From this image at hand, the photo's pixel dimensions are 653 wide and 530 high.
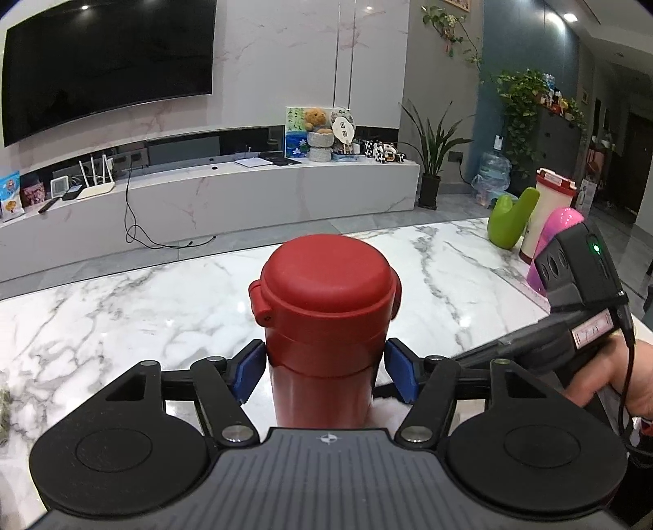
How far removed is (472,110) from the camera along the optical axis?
200.3 centimetres

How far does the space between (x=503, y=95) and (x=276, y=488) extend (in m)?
2.811

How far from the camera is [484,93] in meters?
1.933

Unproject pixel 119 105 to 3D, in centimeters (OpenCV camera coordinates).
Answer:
(-101.1, -81.2, 105.4)

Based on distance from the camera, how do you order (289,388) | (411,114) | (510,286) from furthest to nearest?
(411,114) > (510,286) > (289,388)

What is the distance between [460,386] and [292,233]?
148.4 centimetres

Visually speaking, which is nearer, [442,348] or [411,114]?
[442,348]

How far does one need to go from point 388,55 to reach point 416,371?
2064mm

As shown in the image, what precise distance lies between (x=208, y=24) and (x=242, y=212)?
1.016m

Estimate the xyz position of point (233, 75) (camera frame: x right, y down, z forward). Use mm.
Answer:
(-495, -1036, 1298)

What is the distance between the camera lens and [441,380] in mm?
84

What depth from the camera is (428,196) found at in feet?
6.438

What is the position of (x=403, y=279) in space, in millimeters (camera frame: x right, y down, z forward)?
(116, 10, 461)

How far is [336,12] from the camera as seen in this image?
1284mm

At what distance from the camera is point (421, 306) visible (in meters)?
0.407

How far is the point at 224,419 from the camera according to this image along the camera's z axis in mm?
65

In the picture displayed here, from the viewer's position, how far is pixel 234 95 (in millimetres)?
1361

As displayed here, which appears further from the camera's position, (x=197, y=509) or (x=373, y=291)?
(x=373, y=291)

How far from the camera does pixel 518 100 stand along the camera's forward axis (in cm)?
189.7

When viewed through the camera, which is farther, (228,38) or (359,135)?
(359,135)

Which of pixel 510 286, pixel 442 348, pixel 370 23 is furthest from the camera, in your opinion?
pixel 370 23

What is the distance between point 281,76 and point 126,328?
157.5 centimetres

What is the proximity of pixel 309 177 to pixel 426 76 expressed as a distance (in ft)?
3.909
